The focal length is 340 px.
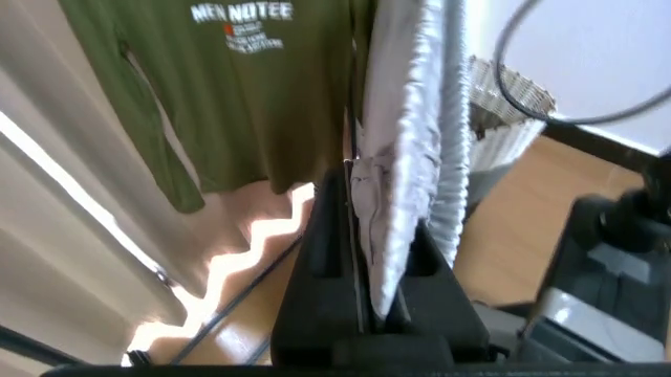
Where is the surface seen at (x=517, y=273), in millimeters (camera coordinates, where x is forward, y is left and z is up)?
(1045, -566, -266)

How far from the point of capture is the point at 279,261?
1.139m

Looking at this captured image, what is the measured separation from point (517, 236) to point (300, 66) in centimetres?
94.6

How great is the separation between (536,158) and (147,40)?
1.350 m

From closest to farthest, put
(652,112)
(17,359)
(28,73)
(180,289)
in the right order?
(28,73) < (17,359) < (180,289) < (652,112)

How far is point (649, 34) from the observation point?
1058mm

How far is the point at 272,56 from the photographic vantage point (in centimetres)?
53.9

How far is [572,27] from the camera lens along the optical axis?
1.175 m

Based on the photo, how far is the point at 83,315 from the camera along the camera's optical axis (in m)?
0.814

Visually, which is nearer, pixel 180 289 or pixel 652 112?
pixel 180 289

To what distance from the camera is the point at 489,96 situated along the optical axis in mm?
1018

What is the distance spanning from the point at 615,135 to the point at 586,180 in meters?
0.223

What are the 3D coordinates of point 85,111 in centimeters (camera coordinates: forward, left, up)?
(59.7, 42.6, 13.0)

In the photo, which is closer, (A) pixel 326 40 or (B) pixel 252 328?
(A) pixel 326 40

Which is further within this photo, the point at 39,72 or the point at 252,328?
the point at 252,328

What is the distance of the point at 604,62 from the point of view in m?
1.179

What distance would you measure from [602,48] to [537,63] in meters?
0.212

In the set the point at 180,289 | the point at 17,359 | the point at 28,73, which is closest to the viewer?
the point at 28,73

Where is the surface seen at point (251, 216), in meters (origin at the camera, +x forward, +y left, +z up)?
(1.088, 0.253, -0.093)

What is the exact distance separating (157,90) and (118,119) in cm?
10.1

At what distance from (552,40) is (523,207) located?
621 millimetres

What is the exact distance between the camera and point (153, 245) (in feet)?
2.677

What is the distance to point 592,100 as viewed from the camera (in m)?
1.285
